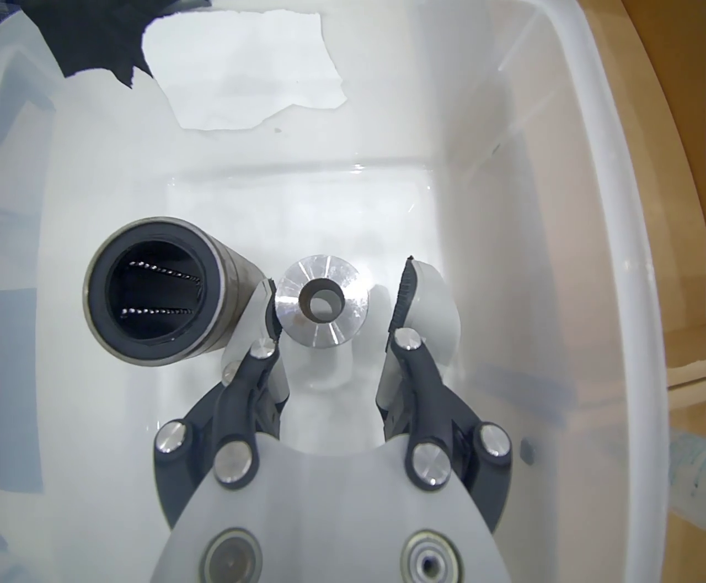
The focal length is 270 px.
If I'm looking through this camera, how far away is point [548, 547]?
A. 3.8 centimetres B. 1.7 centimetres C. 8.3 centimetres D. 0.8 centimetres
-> C
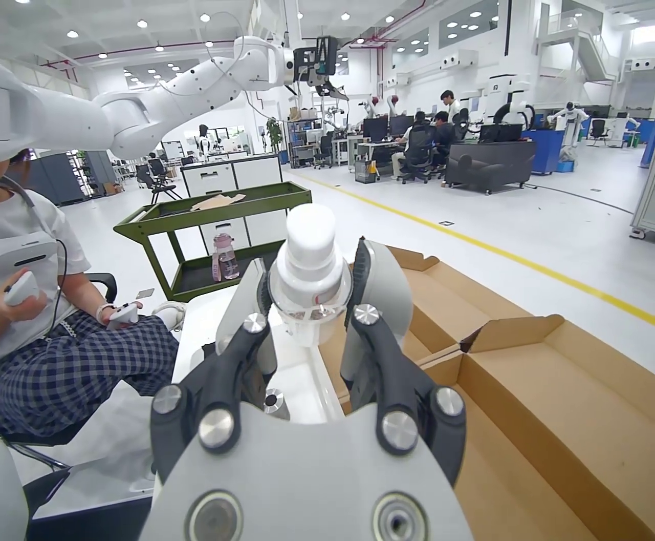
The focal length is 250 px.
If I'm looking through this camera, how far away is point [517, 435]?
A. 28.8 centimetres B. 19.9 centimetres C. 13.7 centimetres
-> A
